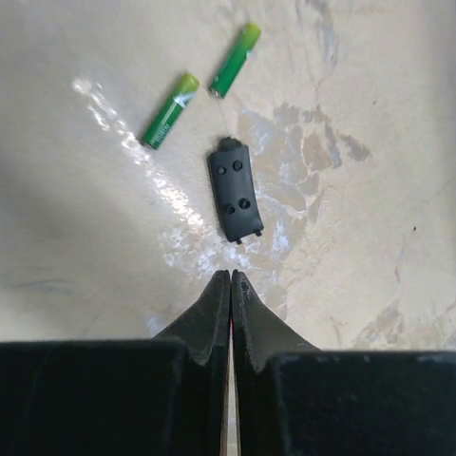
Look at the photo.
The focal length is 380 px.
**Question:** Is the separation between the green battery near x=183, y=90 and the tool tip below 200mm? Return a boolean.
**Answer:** true

